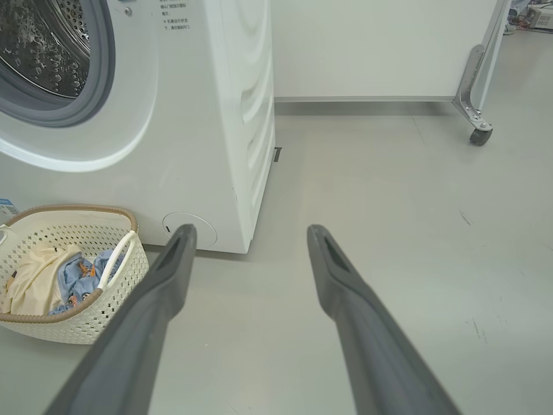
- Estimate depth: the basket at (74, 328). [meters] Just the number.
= 0.376
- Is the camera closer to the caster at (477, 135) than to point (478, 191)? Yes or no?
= No.
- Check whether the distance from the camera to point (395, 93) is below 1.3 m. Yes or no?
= Yes.
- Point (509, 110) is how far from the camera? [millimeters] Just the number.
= 1038
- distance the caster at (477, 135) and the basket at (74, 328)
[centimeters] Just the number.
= 106.5
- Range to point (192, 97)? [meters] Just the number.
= 0.351
